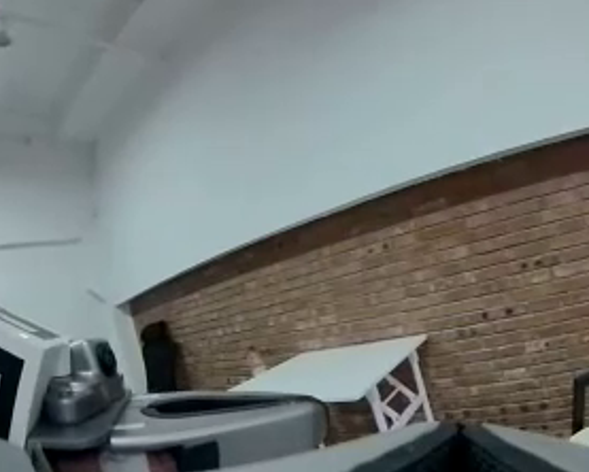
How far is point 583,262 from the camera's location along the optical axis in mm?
869

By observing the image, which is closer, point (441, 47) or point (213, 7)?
point (441, 47)

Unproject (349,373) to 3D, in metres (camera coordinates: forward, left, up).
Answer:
(1.185, -0.182, -0.524)

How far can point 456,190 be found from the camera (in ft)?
4.051

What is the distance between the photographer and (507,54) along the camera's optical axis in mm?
961

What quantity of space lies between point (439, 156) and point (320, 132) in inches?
23.96

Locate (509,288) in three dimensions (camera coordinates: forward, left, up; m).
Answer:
(1.080, -0.840, -0.209)

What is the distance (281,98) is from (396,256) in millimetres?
1011

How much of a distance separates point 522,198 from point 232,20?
2.076 meters

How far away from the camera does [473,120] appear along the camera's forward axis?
106.2 centimetres

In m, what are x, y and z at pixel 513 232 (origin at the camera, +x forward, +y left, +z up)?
(1.068, -0.843, 0.027)

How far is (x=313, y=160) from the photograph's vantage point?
1.584m

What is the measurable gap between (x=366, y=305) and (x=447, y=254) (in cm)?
49.4

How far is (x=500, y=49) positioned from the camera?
0.977 m

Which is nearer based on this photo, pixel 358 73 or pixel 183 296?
pixel 358 73

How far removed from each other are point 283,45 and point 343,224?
40.34 inches

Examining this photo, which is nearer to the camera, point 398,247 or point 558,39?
point 558,39

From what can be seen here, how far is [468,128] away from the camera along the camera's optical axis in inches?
42.32

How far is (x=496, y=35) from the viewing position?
986 millimetres

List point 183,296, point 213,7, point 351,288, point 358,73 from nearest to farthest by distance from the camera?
1. point 358,73
2. point 351,288
3. point 213,7
4. point 183,296

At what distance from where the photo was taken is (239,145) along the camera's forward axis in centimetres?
195.3

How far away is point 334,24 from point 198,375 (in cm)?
260.1

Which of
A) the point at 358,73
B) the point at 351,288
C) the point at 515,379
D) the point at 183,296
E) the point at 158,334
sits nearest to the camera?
the point at 515,379
